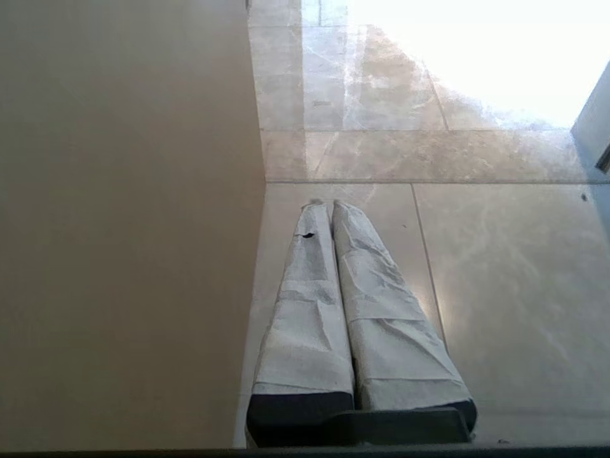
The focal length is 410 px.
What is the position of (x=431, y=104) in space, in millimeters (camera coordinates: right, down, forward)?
(432, -426, 1441)

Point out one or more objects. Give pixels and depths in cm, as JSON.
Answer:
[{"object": "glossy grey-beige marbled floor tiles", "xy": [521, 287], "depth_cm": 92.6}]

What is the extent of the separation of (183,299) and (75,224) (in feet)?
0.699

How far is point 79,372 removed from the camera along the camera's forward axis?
23.9cm

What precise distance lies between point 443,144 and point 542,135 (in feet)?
1.046

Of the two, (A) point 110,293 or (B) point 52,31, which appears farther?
(A) point 110,293

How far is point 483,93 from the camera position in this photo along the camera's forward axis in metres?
1.479

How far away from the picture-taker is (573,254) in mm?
986

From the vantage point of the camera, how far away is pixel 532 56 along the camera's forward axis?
165.8 centimetres

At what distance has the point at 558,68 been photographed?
1.597 meters

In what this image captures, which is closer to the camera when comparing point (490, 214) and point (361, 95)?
point (490, 214)

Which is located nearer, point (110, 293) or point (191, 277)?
point (110, 293)

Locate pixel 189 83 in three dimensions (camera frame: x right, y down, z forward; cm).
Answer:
(-12.9, -16.1, 46.1)

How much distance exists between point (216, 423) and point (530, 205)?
3.094ft

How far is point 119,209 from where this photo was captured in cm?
29.2

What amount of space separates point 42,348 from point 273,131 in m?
1.199

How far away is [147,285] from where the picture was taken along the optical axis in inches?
13.45

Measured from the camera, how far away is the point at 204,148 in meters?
0.522
